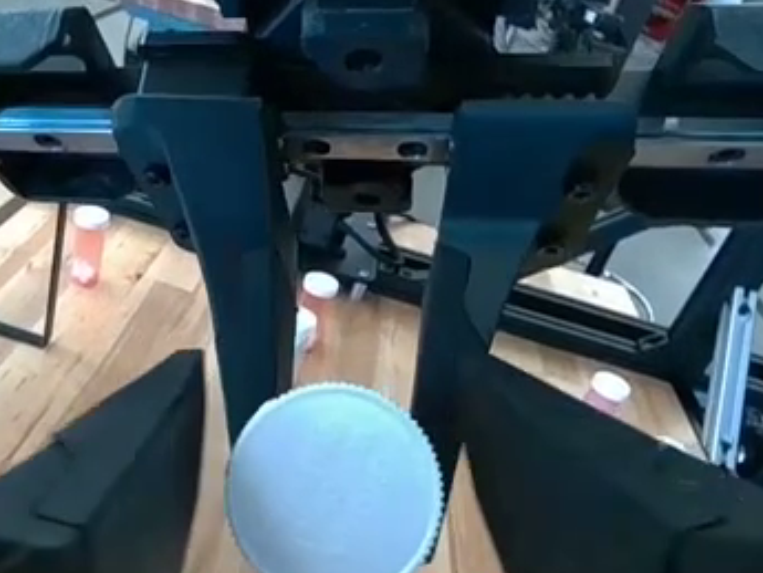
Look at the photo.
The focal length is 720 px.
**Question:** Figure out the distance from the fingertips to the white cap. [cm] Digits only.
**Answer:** 2.3

